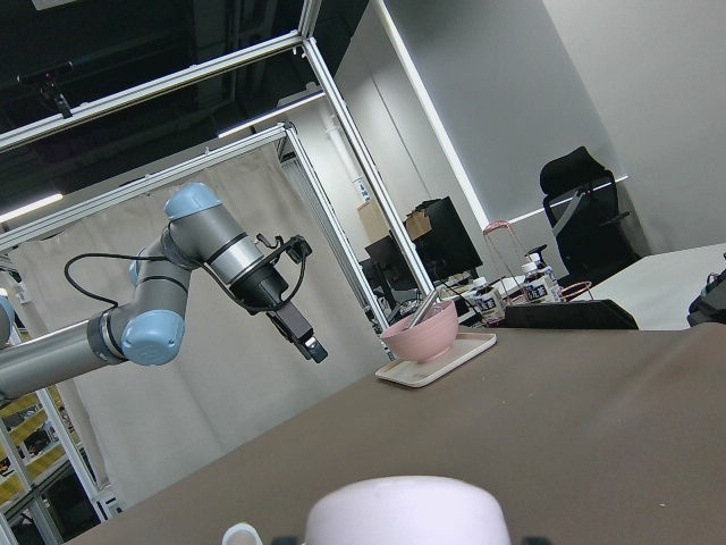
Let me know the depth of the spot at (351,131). Maybe 144.8 centimeters.
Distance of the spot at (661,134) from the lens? The depth is 262.0 centimeters.
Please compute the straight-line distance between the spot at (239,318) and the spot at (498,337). Straight line: 104.6 centimeters.
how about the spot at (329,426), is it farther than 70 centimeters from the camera Yep.
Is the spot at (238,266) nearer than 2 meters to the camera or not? Yep.
